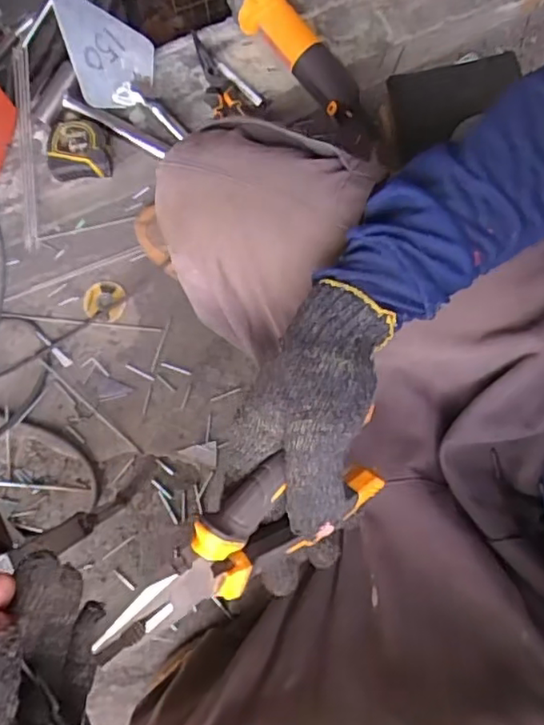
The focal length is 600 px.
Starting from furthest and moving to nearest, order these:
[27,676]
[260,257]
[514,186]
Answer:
1. [260,257]
2. [514,186]
3. [27,676]

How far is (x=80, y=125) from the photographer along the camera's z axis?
2.512ft

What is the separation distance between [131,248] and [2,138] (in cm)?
23.0

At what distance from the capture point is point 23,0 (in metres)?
1.253

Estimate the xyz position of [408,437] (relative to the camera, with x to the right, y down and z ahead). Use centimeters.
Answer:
(10.2, 5.3, 46.3)

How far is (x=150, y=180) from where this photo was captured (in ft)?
2.860

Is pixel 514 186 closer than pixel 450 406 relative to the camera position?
Yes

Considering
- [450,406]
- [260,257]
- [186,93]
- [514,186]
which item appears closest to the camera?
[514,186]

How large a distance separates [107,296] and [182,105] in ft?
0.975

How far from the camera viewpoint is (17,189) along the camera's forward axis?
795mm

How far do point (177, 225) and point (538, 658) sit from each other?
0.359 metres

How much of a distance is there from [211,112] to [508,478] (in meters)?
0.613

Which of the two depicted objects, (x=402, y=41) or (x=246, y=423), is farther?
(x=402, y=41)

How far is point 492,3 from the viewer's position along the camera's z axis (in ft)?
2.785

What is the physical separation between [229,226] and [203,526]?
0.187 metres

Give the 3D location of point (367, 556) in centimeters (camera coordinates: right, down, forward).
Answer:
(7.0, 13.9, 45.8)

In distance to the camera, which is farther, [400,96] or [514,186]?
[400,96]

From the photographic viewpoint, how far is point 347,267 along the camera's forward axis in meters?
0.347

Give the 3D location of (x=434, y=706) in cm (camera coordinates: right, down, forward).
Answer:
(9.8, 20.6, 38.7)

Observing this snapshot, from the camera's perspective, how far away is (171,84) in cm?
82.4

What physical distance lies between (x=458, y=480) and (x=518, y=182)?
0.215m

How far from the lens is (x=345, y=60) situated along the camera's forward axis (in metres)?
0.830

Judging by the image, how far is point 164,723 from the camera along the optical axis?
0.399 m
